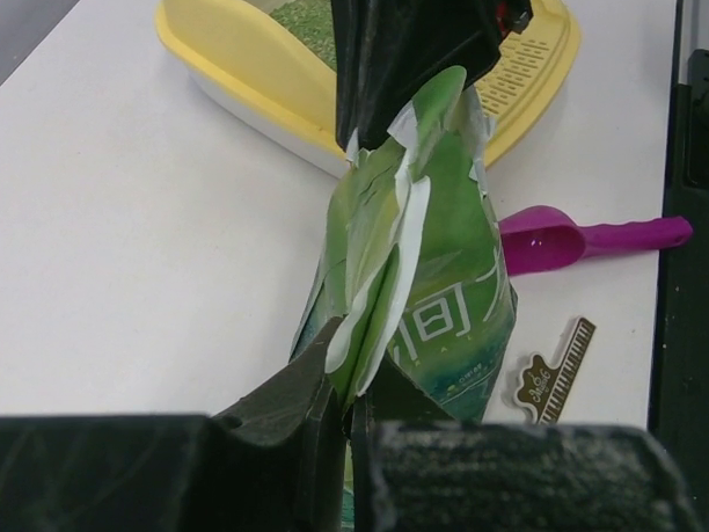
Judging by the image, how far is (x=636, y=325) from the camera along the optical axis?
0.413m

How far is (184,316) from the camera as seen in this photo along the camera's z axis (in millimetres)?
427

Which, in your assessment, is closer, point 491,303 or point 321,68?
point 491,303

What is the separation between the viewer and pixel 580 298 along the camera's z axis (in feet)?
1.396

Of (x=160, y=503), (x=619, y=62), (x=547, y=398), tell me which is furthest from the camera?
(x=619, y=62)

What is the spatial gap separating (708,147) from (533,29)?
0.727 ft

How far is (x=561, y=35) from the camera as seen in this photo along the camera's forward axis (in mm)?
442

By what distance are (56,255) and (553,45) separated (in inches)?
18.88

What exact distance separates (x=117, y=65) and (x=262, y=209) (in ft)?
0.860

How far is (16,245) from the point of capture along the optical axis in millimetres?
462

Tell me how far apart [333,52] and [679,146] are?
0.376 m

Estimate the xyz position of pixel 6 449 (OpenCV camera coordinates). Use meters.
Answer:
(-0.023, 0.012, 0.033)

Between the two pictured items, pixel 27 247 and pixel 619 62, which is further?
pixel 619 62

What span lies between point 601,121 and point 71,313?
1.785ft

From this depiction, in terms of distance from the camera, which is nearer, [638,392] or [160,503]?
[160,503]

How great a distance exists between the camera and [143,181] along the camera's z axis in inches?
19.41

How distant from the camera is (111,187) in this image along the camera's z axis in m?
0.491

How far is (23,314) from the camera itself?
431mm

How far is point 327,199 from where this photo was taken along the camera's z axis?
18.87 inches

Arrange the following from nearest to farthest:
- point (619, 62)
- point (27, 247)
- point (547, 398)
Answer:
point (547, 398) < point (27, 247) < point (619, 62)

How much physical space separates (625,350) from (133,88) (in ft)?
1.803

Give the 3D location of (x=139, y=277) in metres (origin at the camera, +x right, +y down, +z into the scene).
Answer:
(-0.188, 0.010, 0.445)

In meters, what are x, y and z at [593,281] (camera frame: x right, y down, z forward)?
(0.211, 0.013, 0.433)
